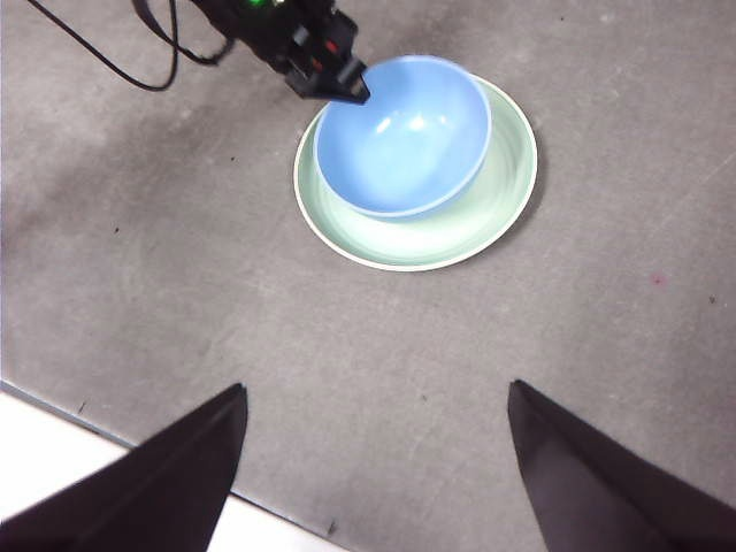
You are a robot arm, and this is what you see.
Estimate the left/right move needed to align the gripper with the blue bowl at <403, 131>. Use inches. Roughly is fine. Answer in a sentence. To be in line with the blue bowl at <403, 131>, the fingertips should slide 1 inch to the right.
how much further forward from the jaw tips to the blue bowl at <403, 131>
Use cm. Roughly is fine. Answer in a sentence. The axial distance from the jaws to the blue bowl at <403, 131> is 37 centimeters.
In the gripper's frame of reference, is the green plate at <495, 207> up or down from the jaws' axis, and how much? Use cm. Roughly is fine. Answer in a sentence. In the gripper's frame, the vertical correction needed to align with the green plate at <495, 207> is 3 centimeters down.
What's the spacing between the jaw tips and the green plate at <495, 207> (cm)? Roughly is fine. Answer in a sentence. From the end effector fingertips to the green plate at <495, 207> it is 33 centimeters.
